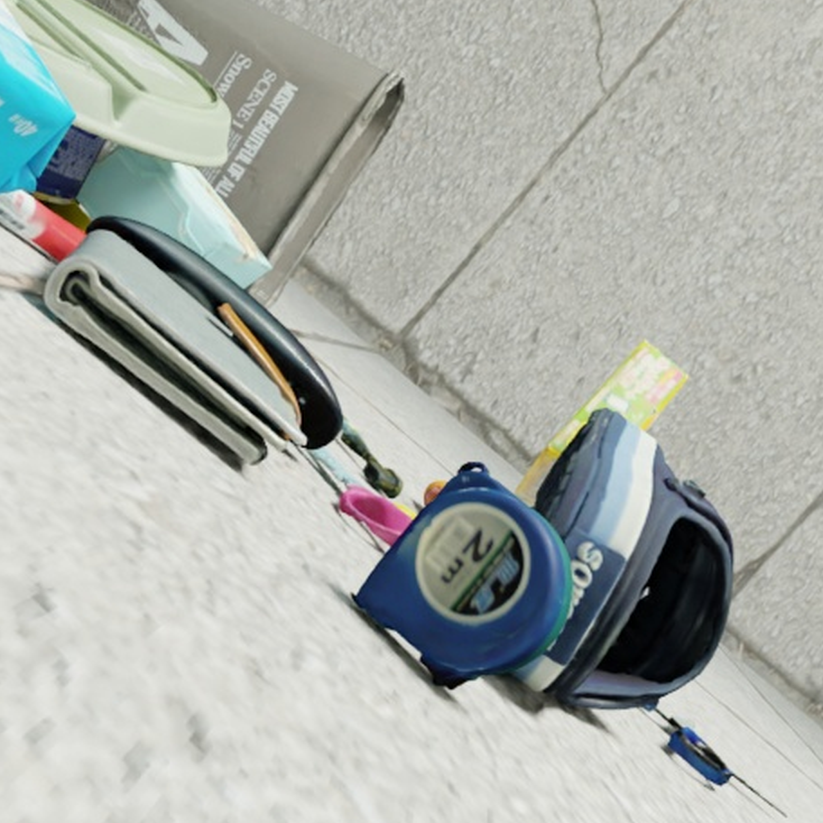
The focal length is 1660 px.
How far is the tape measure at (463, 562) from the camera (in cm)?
48.5
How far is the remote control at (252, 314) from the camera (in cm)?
69.7
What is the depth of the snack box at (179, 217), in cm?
89.9
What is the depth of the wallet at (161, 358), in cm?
61.0
